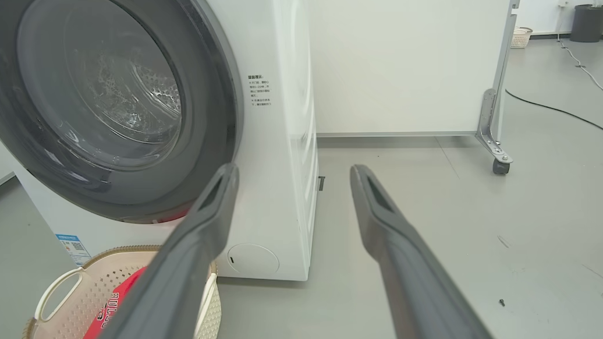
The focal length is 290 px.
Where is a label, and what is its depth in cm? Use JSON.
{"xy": [258, 81], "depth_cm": 38.6}
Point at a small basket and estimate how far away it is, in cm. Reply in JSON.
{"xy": [53, 332], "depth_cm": 45.5}
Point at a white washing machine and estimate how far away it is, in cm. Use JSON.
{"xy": [128, 38], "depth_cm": 39.8}
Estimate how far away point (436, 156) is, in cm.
96.9
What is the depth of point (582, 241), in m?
0.596
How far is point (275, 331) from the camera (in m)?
0.520
